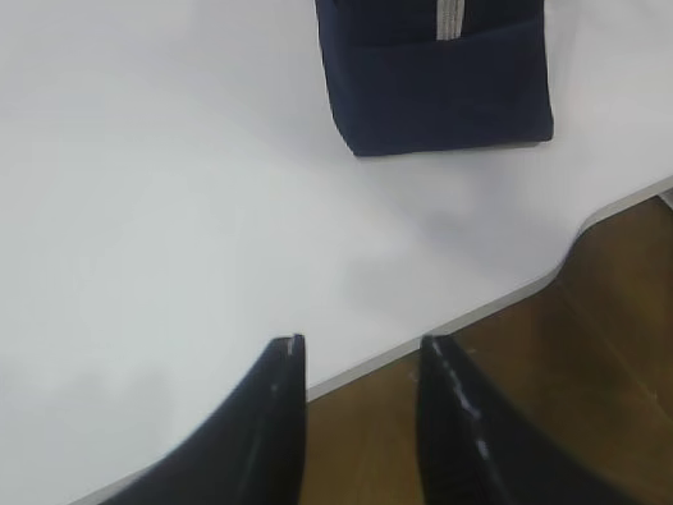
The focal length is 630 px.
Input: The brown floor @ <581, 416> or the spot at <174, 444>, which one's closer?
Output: The spot at <174, 444> is closer.
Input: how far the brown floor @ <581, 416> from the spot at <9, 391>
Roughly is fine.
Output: I get 924 millimeters.
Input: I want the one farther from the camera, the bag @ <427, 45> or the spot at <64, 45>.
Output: The spot at <64, 45> lies farther out.
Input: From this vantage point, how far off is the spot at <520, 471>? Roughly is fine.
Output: Estimated at 75 millimeters.
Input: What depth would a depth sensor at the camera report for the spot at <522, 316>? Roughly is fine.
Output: I'd estimate 1153 millimeters.
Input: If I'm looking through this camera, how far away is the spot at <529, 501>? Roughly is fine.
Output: Around 69 millimeters.
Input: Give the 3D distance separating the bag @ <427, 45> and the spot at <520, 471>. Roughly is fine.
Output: That's roughly 304 millimeters.
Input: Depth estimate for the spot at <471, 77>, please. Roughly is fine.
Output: Somewhere near 362 millimeters.
